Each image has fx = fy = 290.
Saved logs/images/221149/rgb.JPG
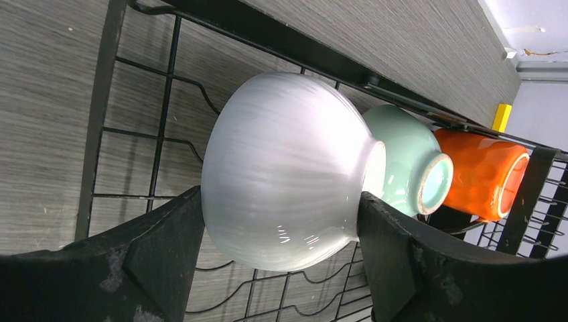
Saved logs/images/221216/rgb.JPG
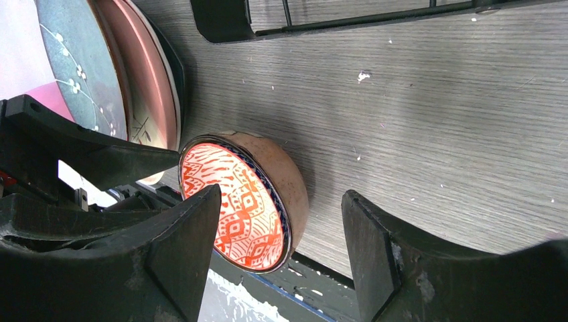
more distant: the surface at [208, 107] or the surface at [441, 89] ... surface at [208, 107]
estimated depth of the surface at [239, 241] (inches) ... 11
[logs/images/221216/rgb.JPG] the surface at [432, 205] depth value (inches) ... 8
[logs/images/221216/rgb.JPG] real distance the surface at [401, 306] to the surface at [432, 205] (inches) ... 6
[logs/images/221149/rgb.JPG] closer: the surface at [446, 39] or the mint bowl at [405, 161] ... mint bowl at [405, 161]
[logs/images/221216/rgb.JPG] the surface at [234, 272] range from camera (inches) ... 16
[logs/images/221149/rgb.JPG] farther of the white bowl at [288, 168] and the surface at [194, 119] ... surface at [194, 119]
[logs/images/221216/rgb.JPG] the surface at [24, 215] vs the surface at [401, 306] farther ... surface at [24, 215]
